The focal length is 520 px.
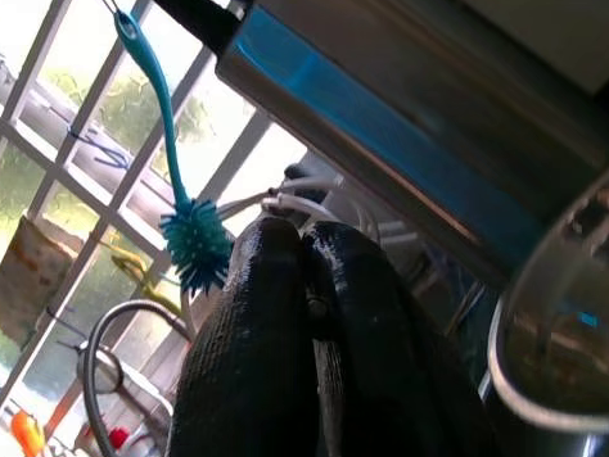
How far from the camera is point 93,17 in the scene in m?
0.663

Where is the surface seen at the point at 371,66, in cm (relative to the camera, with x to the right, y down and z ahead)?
(3.3, -8.1, 24.9)

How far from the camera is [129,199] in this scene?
2.321 ft

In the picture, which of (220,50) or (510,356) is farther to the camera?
(220,50)

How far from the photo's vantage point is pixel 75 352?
81.8cm

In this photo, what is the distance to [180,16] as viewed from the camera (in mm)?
292

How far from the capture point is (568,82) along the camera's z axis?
0.824ft

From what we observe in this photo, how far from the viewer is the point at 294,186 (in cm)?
50.0

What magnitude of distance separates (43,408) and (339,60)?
894 millimetres

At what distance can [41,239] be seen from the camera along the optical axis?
0.740 m

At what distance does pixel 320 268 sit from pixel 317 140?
21.0 cm

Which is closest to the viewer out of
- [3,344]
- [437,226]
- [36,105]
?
[437,226]

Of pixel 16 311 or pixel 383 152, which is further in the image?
pixel 16 311

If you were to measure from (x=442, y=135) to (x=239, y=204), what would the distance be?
0.897 feet

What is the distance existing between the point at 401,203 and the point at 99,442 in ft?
1.455

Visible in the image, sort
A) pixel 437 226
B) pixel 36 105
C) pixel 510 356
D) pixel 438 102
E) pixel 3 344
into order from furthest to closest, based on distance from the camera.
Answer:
pixel 3 344 → pixel 36 105 → pixel 437 226 → pixel 438 102 → pixel 510 356

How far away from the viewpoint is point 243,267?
0.076 meters

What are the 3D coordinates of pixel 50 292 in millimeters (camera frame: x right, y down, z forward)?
(-401, 101, 766)

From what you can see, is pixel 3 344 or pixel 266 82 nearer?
pixel 266 82

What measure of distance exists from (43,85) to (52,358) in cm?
45.9

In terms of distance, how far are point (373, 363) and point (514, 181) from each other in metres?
0.218

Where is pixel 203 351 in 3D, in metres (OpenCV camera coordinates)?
(-0.013, 0.016, 0.064)

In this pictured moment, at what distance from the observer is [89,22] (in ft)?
2.193
